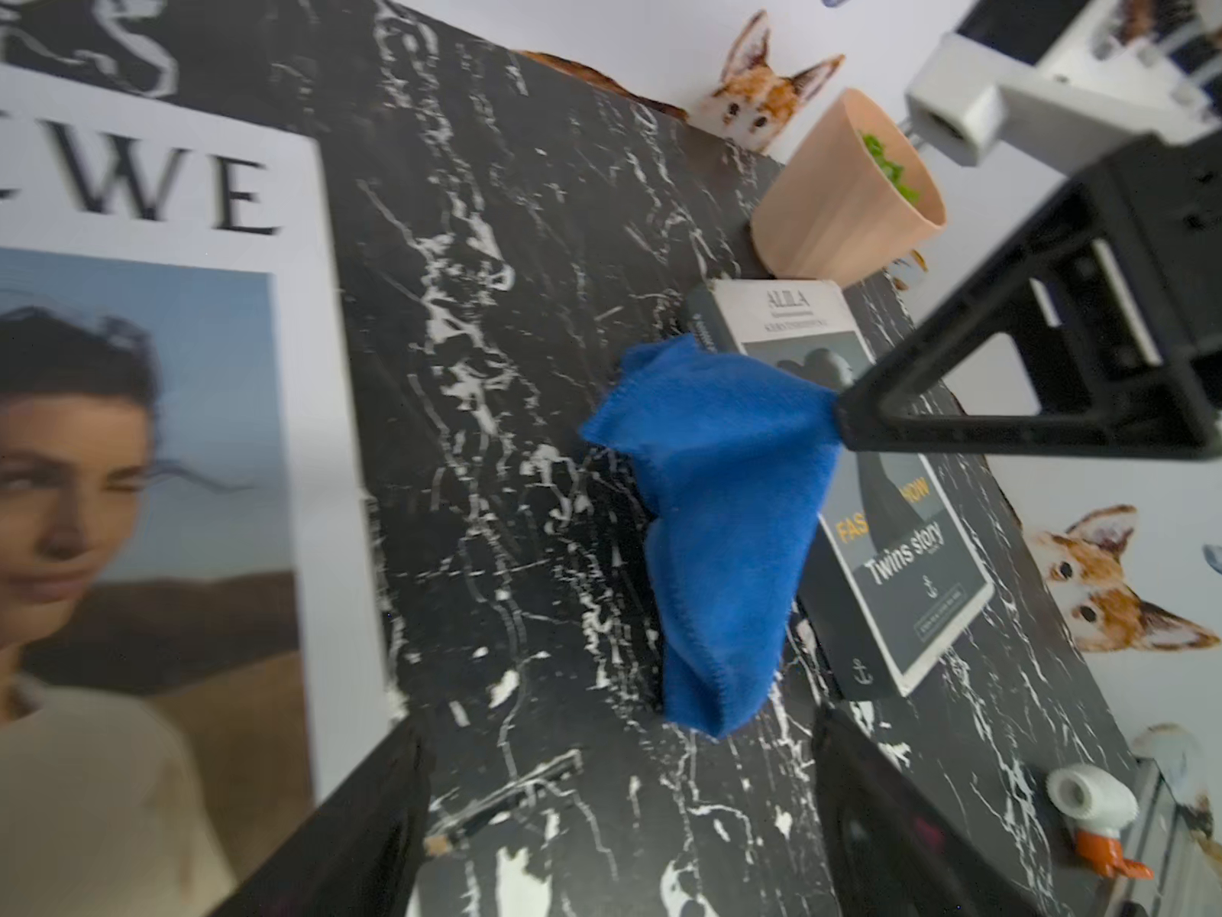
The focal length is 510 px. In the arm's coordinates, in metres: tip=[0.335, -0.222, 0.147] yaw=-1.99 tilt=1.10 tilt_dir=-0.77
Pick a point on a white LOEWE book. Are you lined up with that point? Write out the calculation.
White LOEWE book: at (108, 396)
Spot straight below the gripper: (433, 754)
Error right in the image ~ -0.128 m
Error up in the image ~ 0.098 m
Image right, in the arm's axes = (cos(yaw), sin(yaw)) = (cos(-1.99), sin(-1.99)) = (-0.407, -0.913)
Image up, in the arm's axes = (-sin(yaw), cos(yaw)) = (0.913, -0.407)
Move = error right * image right + error up * image up = -0.128 * (-0.407, -0.913) + 0.098 * (0.913, -0.407) = (0.142, 0.077) m
New position = tip + move = (0.335, -0.222) + (0.142, 0.077) = (0.477, -0.145) m
Length of the move = sqrt(0.142**2 + 0.077**2) = 0.162 m
Lined up (within 0.02 m)? 0.162 >= 0.02, so no
